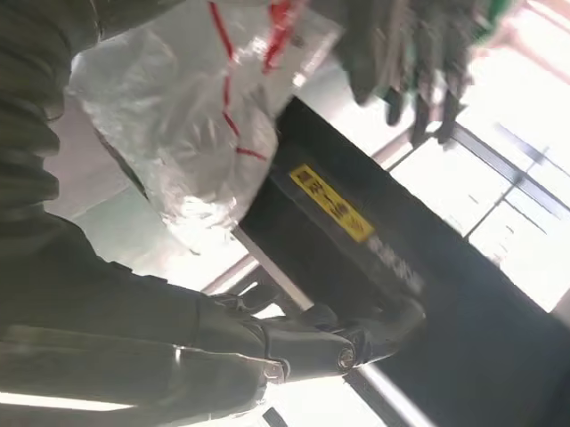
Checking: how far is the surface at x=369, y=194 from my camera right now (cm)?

The depth is 32.4 centimetres.

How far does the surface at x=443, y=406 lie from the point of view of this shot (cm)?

Looks like 26.2 centimetres.

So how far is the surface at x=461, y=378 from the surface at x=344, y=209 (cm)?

Just about 15.6 centimetres.

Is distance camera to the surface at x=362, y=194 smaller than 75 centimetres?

yes

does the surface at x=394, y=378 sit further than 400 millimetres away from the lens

no

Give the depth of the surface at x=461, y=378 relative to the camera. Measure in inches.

Around 10.6 inches.

